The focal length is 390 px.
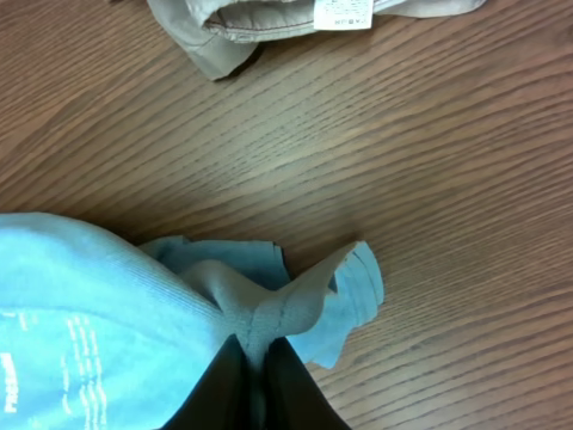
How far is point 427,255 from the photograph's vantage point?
0.297m

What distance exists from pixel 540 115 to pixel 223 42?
22.3 centimetres

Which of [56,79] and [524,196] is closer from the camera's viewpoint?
[524,196]

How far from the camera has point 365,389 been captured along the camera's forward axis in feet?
1.030

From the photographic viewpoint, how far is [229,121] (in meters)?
0.299

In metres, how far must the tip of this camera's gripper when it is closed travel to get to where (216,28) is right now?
0.191

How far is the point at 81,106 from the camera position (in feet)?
1.013

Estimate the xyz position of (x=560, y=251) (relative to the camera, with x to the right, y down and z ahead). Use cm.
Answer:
(19.4, 2.6, 28.9)

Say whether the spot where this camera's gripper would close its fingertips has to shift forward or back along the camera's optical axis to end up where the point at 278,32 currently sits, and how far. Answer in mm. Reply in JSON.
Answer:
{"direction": "forward", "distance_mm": 151}

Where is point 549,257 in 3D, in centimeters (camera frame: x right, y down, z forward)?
(18.7, 3.0, 29.0)

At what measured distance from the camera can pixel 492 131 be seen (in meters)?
0.284

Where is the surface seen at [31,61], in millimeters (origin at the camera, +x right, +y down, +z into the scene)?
(-216, -130, 308)

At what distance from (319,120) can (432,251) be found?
12.9 centimetres

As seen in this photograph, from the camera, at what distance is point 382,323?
306 millimetres

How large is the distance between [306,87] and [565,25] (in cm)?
17.5

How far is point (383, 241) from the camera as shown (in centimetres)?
29.9

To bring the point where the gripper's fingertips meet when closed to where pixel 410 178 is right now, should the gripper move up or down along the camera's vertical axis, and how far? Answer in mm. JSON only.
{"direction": "up", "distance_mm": 61}

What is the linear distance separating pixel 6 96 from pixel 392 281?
14.05 inches

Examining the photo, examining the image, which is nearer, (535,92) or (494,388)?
(535,92)

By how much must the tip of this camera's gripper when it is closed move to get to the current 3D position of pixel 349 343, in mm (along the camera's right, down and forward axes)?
(57, 67, 216)

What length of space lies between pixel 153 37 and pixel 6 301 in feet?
0.786

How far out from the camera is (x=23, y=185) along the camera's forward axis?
0.322 metres

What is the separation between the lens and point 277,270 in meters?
0.302

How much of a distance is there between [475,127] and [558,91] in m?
0.056
